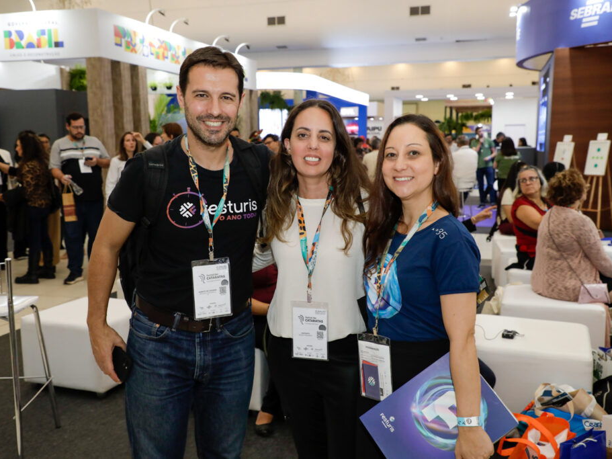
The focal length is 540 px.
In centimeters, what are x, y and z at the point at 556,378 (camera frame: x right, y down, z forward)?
(113, 67, 243)

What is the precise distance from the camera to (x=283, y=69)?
55.8ft

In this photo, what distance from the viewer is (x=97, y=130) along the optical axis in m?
7.39

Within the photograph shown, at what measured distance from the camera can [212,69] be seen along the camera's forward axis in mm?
1524

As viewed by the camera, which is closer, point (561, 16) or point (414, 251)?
point (414, 251)

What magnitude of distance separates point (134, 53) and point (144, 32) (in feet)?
1.66

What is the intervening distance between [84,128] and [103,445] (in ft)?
12.4

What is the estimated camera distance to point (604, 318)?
3288 millimetres

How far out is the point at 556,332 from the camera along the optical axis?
2.69 metres

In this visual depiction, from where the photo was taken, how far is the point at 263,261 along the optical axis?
185 centimetres

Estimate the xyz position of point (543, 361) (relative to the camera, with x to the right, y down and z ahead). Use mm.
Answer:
(1069, 597, 2432)

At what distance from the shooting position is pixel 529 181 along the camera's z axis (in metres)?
4.38

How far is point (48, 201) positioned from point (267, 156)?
15.4 ft

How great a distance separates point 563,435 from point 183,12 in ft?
40.9

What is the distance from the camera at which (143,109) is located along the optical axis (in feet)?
27.9

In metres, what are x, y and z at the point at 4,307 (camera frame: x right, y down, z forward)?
(-1.43, 0.37, 2.51)

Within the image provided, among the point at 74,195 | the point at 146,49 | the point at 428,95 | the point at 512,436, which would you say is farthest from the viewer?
the point at 428,95

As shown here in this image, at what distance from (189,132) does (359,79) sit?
22124mm

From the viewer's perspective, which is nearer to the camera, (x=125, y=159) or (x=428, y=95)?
(x=125, y=159)

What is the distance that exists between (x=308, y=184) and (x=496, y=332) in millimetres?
1477

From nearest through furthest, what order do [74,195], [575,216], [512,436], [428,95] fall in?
[512,436] < [575,216] < [74,195] < [428,95]

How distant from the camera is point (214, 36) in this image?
14032mm

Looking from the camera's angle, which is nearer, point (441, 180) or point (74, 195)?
point (441, 180)
